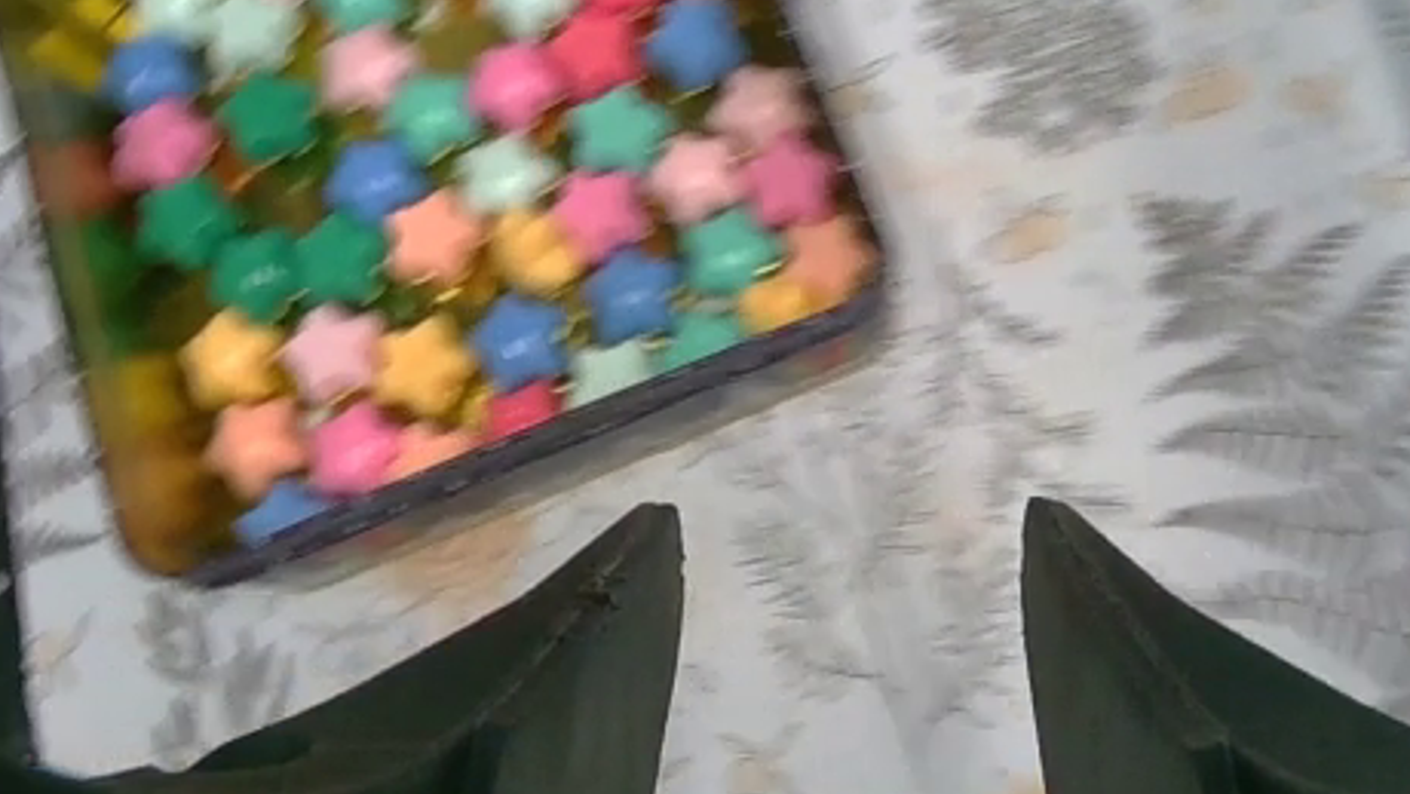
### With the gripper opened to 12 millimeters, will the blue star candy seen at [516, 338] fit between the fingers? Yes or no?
No.

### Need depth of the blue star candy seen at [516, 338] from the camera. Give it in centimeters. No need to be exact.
29 centimeters.

